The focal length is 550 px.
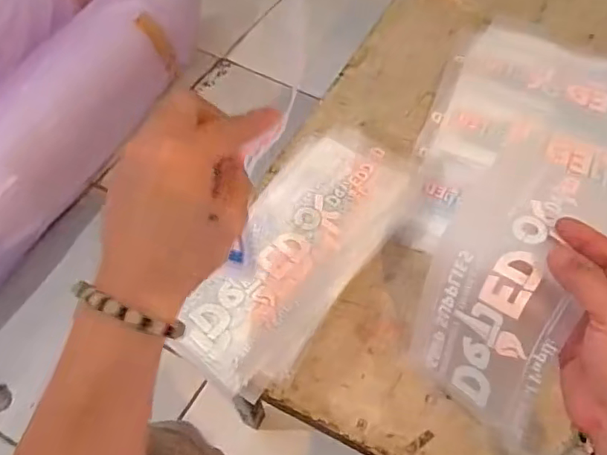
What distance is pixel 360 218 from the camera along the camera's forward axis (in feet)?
1.761

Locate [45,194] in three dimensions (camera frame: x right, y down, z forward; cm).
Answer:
(-41.4, -5.3, 91.2)

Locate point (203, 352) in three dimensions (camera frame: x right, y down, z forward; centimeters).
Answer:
(-8.3, 10.4, 46.5)

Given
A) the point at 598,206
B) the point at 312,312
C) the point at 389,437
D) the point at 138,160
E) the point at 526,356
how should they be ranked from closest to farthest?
the point at 138,160 → the point at 526,356 → the point at 389,437 → the point at 312,312 → the point at 598,206

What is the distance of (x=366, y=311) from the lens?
1.596 feet

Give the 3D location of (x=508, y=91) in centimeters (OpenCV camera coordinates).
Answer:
(23.6, -15.8, 62.1)

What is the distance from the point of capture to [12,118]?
37.50 inches

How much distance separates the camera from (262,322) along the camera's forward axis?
1.572 feet

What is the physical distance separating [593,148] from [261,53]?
0.874m

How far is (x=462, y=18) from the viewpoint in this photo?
69.1 centimetres

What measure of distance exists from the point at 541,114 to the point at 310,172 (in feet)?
0.901

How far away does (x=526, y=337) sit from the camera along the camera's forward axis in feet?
1.203

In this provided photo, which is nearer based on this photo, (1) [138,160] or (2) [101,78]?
(1) [138,160]

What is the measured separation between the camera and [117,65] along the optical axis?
40.39 inches

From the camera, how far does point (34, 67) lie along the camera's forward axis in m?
1.017

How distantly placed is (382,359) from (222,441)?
45.8 centimetres

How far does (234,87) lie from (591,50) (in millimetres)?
747

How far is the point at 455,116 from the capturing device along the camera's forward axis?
60.4 centimetres

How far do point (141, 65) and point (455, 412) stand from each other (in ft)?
2.874

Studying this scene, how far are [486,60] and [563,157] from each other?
0.157 metres

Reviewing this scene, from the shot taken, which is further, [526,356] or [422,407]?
[422,407]

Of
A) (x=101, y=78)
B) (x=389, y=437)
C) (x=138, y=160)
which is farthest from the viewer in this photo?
(x=101, y=78)

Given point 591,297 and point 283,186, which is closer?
point 591,297
